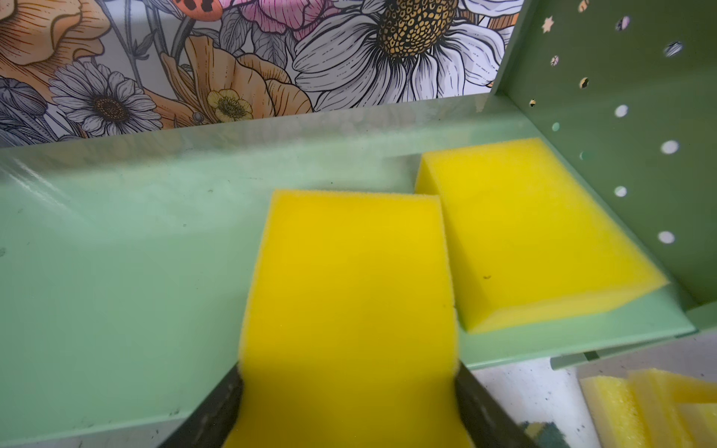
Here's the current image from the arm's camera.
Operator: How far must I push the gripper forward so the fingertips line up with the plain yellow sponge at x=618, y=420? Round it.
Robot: About 3 cm.
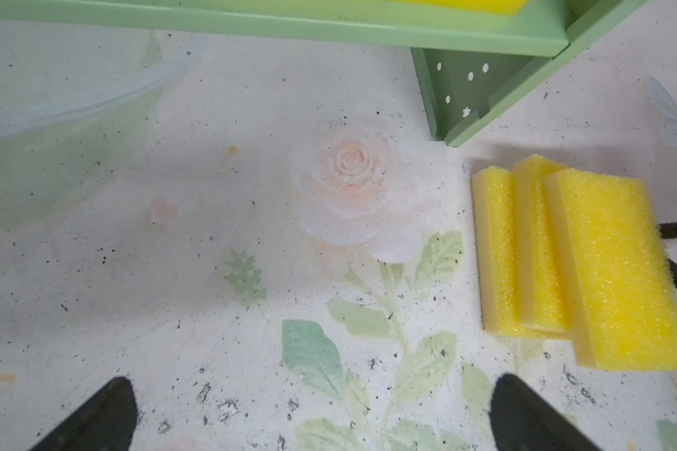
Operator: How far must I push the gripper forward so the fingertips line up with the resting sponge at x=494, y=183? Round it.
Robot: About 19 cm.
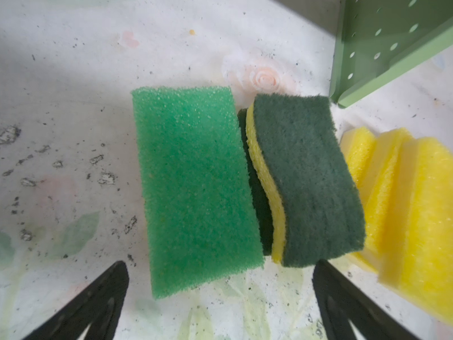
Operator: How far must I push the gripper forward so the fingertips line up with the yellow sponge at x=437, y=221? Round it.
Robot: About 4 cm.
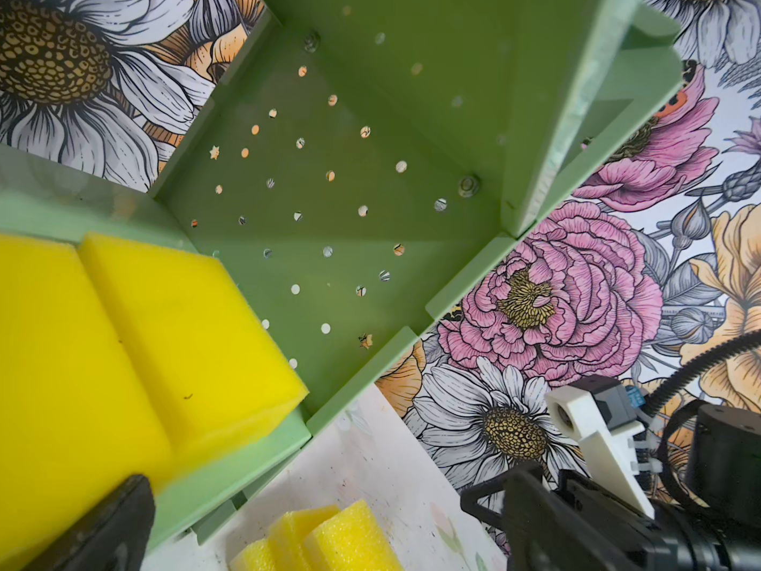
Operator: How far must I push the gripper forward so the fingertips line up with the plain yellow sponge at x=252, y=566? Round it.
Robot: About 8 cm.
